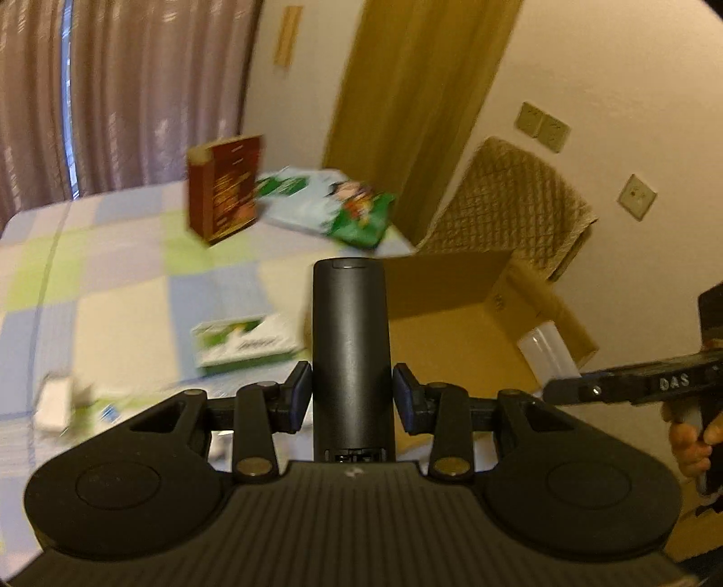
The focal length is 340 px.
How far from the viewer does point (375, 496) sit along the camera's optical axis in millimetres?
53

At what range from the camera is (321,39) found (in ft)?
2.253

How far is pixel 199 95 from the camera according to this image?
3.775ft

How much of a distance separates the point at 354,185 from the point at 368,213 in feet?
0.263

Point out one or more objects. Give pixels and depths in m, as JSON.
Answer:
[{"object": "black remote", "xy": [350, 357], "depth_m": 0.132}, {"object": "table", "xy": [113, 280], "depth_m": 0.401}]

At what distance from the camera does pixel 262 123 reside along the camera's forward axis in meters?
1.116

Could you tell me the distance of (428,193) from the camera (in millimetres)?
1083

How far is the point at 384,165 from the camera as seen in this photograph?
2.941 ft

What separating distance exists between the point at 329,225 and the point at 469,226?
559mm

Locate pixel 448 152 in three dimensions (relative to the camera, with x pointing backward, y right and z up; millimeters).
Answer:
(-987, 299, 434)

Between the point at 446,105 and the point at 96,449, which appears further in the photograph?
the point at 446,105

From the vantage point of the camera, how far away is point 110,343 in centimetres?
33.6

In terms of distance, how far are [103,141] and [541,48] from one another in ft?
5.382

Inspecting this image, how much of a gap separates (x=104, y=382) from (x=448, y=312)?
501 mm

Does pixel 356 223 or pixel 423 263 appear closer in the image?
pixel 423 263

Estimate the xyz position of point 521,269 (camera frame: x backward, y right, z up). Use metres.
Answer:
(-0.470, 0.255, 0.029)

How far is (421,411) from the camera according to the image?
98 millimetres

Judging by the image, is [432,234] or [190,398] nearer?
[190,398]
